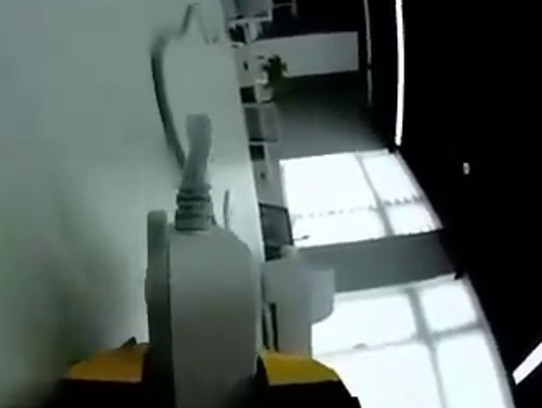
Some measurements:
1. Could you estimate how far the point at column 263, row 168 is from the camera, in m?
3.60
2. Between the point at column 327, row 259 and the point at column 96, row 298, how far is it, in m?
3.41
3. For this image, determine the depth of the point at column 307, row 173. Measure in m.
4.56
